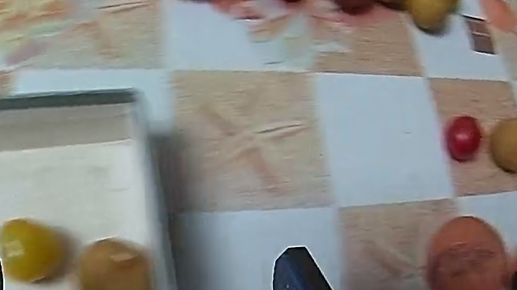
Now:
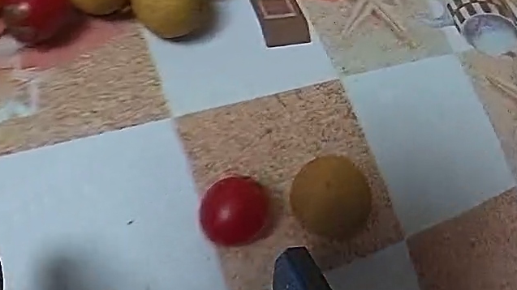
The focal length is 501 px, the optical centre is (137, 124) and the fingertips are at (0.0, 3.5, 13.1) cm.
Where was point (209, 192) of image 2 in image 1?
[451, 124]
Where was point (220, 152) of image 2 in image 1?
[450, 105]
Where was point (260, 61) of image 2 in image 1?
[470, 58]
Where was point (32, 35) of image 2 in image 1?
[353, 1]
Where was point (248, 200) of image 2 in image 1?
[475, 133]
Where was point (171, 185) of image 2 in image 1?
[425, 116]
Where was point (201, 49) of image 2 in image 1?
[439, 41]
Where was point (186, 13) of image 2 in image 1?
[441, 15]
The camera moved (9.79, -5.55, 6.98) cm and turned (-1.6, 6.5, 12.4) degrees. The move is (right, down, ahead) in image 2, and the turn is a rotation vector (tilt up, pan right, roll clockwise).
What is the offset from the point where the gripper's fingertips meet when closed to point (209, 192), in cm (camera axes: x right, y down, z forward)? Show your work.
Same point in image 1: (451, 124)
Lens distortion: too large to triangulate
Depth by eye ≈ 14.1 cm
Right of the camera = (x − centre x) × depth / focal length = (209 − 137) × 14.1 / 501 = 2.0 cm
Down from the camera = (y − centre y) × depth / focal length = (192 − 124) × 14.1 / 501 = 1.9 cm
From the fingertips = (right, down, depth) − fingertips = (2.0, 1.9, 14.1) − (0.0, 3.5, 13.1) = (2.0, -1.6, 1.0) cm
Between the fingers? maybe
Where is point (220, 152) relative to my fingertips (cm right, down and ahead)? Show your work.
Same point in image 1: (450, 105)
Lens distortion: too large to triangulate
Depth by eye ≈ 16.0 cm
Right of the camera = (x − centre x) × depth / focal length = (220 − 137) × 16.0 / 501 = 2.7 cm
Down from the camera = (y − centre y) × depth / focal length = (152 − 124) × 16.0 / 501 = 0.9 cm
From the fingertips = (right, down, depth) − fingertips = (2.7, 0.9, 16.0) − (0.0, 3.5, 13.1) = (2.7, -2.6, 2.9) cm
Between the fingers? no
